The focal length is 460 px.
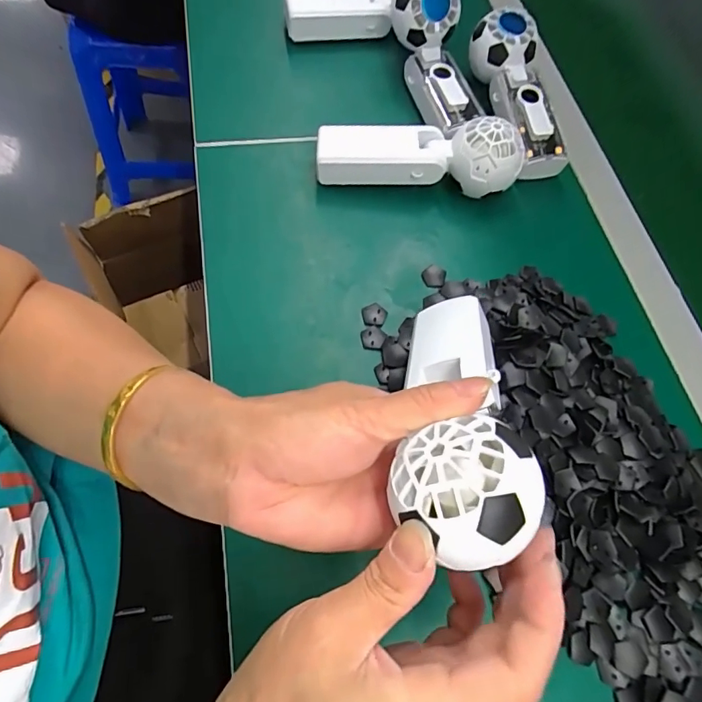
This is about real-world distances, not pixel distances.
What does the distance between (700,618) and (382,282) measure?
0.983ft

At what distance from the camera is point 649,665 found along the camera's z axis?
0.266 m

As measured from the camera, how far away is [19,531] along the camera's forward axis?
0.209 meters

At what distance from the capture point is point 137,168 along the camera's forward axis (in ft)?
3.942

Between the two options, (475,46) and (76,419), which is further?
(475,46)

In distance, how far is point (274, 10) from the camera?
3.024ft

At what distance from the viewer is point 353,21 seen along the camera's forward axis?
47.1cm

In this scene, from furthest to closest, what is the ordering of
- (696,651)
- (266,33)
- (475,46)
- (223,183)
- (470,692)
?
(266,33)
(475,46)
(223,183)
(696,651)
(470,692)

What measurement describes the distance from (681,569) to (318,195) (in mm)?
379

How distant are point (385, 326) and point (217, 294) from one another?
13.5 centimetres

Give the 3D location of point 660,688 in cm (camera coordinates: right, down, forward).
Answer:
(17.5, 19.0, 26.1)

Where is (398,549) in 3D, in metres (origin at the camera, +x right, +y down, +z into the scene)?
(0.018, 0.076, 0.176)

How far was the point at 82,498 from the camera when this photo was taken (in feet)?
1.021

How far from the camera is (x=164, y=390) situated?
211 millimetres

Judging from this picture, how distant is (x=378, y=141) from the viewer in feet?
1.267

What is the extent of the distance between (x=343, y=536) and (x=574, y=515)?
169 millimetres

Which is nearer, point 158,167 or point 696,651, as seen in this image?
point 696,651

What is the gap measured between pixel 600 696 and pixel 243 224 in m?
0.402

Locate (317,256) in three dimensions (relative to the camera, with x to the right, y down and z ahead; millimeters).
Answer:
(-27, -77, 376)

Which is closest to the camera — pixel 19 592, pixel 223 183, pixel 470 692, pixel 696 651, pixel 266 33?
pixel 470 692

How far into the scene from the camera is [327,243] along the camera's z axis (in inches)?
15.00

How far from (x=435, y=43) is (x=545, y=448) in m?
0.384

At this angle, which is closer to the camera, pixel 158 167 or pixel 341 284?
pixel 341 284
